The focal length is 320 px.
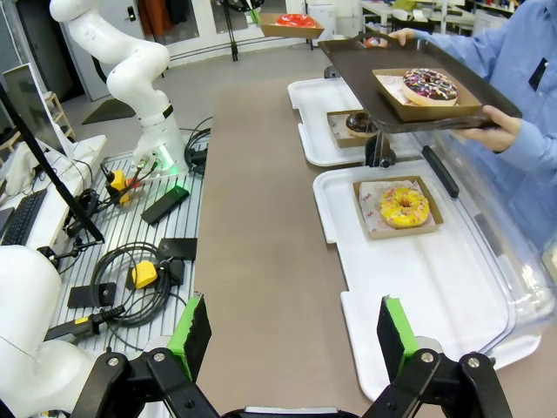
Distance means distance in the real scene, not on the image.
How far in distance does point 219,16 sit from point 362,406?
180.89 inches

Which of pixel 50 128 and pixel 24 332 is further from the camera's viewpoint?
pixel 50 128

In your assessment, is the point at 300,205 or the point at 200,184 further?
the point at 200,184

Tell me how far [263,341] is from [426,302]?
0.258 meters

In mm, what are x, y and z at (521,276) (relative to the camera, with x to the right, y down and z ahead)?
(423, 105, 428)

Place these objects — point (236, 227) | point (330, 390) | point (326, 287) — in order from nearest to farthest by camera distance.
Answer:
point (330, 390) < point (326, 287) < point (236, 227)

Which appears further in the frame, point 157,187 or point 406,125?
point 157,187

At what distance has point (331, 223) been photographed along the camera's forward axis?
55.3 cm

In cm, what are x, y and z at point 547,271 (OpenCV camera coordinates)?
(52.9, 10.8, 45.0)

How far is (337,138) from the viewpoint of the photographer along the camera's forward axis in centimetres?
73.9

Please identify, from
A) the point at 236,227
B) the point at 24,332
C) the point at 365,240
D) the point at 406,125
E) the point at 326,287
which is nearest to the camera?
the point at 24,332

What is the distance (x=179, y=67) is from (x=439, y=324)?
15.431ft

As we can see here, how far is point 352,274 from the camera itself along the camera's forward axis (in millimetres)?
493

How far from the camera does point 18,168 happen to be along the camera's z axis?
3.041ft

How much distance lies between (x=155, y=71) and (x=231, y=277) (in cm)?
66.0

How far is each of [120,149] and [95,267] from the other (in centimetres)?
234.0

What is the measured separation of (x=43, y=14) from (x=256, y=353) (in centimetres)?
546.2

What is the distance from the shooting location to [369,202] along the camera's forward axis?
1.937ft

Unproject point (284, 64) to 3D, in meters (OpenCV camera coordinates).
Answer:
(0.062, -1.886, 3.609)

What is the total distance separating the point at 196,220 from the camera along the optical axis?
84.4 centimetres

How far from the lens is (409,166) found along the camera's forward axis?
0.634 m

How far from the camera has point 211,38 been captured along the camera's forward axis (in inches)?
154.47

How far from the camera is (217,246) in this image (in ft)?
1.901
